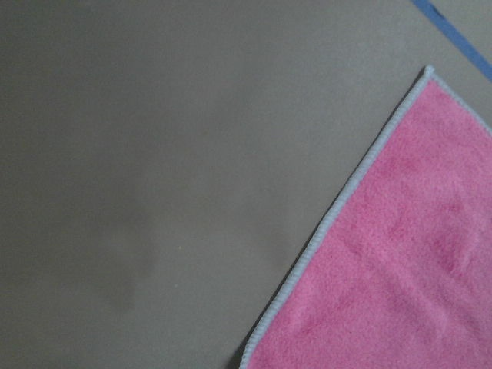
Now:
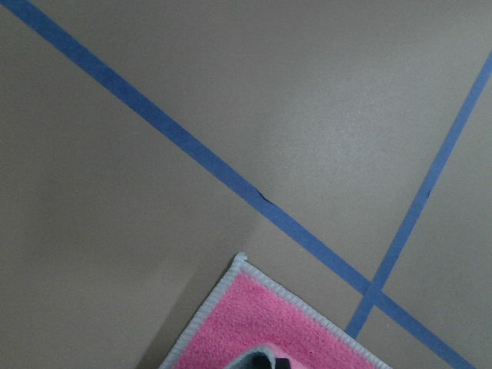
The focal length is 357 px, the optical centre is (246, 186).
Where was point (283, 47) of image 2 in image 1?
out of view
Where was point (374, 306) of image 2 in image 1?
out of view
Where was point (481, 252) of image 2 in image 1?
out of view
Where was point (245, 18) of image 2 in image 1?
out of view
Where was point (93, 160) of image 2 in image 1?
out of view
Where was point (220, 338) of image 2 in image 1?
[416, 133]
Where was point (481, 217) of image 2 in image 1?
out of view
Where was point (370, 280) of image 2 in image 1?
out of view
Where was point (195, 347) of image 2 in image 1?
[399, 137]
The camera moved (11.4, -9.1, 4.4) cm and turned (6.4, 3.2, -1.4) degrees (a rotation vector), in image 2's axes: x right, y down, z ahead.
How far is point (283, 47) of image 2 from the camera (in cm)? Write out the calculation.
In image 1: out of view, so can't triangulate
Depth by eye ≈ 22.8 cm
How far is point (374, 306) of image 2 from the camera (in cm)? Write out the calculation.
In image 1: out of view, so can't triangulate
Depth by eye ≈ 23.6 cm
